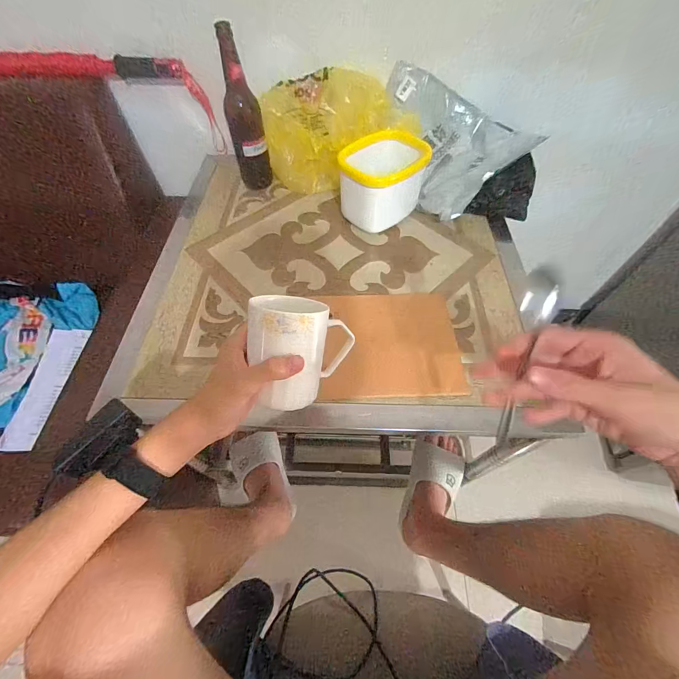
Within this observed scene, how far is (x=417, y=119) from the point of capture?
2.193 feet

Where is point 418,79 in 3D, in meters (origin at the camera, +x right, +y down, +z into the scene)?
(0.160, -0.528, 0.667)

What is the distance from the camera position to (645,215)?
98.3 centimetres

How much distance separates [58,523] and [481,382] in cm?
48.1

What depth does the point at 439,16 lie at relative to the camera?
0.87 m

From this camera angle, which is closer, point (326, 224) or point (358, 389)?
point (358, 389)

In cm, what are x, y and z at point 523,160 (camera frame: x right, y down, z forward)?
(36.4, -35.3, 64.9)

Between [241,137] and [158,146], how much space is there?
35.1cm

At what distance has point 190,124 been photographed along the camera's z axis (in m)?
0.84

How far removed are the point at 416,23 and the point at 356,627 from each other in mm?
1276

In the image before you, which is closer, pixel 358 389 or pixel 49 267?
pixel 358 389

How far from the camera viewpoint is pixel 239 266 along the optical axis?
1.806 ft

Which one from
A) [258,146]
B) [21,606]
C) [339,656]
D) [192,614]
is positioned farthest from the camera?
[258,146]

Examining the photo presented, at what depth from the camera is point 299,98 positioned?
66.6 centimetres

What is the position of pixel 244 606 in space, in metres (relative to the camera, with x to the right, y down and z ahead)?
(-0.099, 0.278, 0.342)

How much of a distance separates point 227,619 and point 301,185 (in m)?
0.70

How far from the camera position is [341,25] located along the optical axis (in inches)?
33.56

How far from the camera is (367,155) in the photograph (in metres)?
0.59

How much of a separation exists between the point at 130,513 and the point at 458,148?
0.84 m

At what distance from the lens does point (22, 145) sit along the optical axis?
32.00 inches

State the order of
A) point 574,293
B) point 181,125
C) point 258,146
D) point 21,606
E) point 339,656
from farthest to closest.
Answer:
point 574,293
point 181,125
point 258,146
point 339,656
point 21,606

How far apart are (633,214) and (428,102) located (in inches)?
30.78
